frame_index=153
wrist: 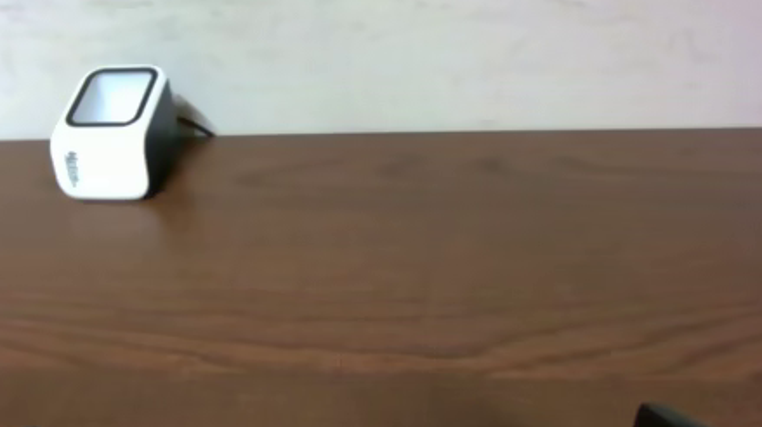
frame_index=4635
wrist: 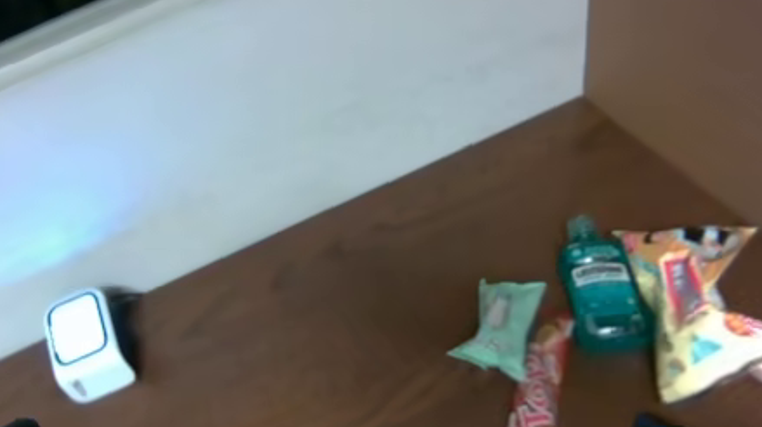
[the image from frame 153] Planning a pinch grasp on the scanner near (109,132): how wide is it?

About 11.5 cm.

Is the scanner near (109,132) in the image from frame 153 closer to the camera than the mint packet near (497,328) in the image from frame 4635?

Yes.

